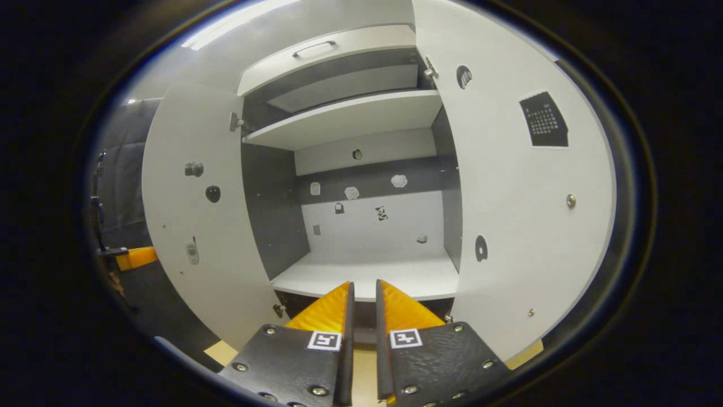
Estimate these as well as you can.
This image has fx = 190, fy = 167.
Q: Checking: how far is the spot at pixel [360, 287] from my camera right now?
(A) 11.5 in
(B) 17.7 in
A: B
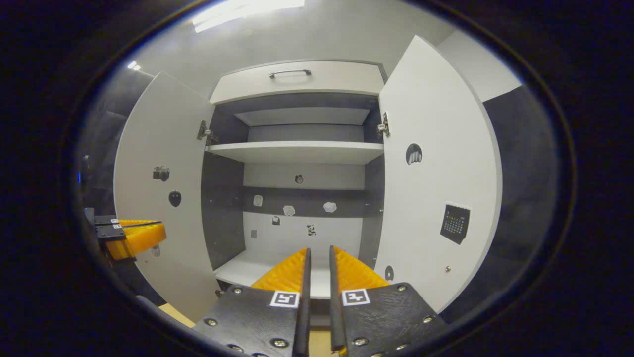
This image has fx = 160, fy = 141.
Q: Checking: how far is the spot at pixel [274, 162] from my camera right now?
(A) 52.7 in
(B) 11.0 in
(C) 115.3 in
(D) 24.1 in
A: D
